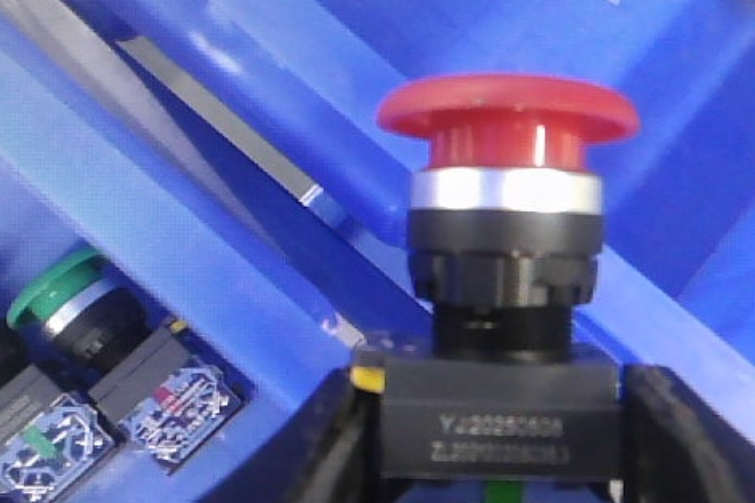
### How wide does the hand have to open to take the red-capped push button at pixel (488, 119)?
12 mm

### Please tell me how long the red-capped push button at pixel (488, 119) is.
35 mm

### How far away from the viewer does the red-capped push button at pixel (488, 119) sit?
100 mm

